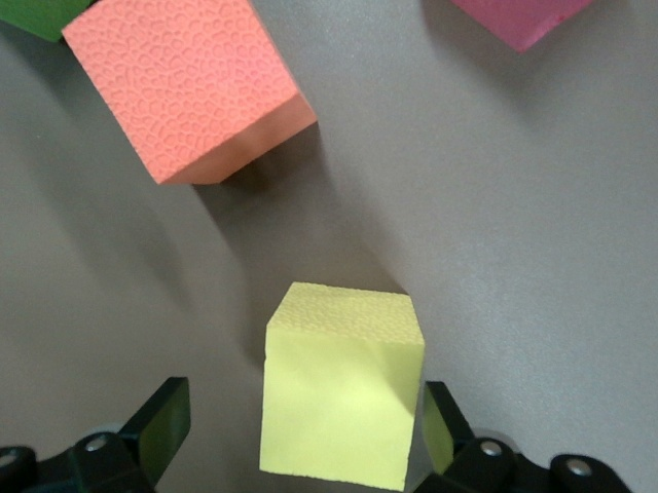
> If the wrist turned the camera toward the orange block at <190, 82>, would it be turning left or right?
left
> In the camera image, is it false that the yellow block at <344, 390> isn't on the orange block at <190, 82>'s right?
yes
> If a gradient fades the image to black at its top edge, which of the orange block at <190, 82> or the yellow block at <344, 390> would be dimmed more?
the orange block
